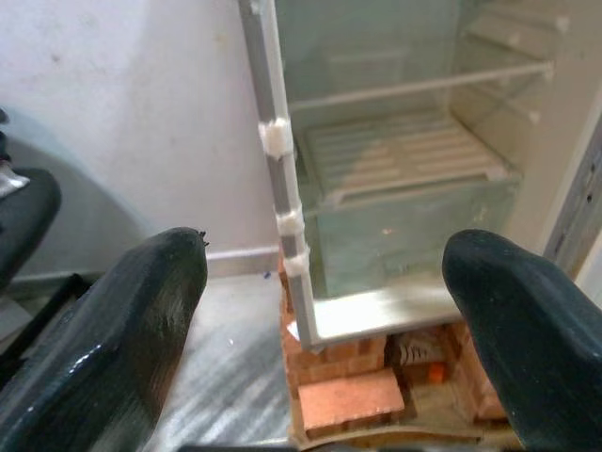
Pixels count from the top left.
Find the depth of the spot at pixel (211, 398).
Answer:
Its depth is about 876 mm.
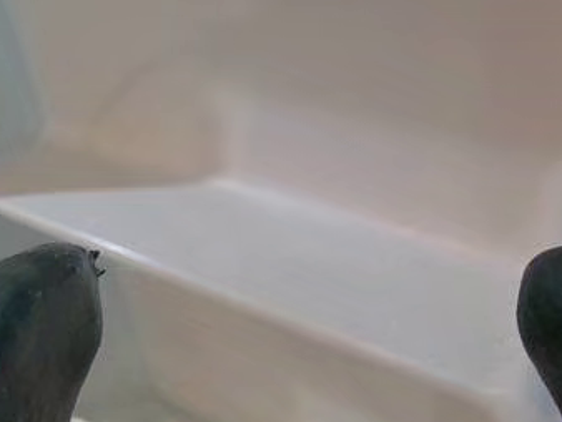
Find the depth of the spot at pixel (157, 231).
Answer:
Its depth is about 368 mm.
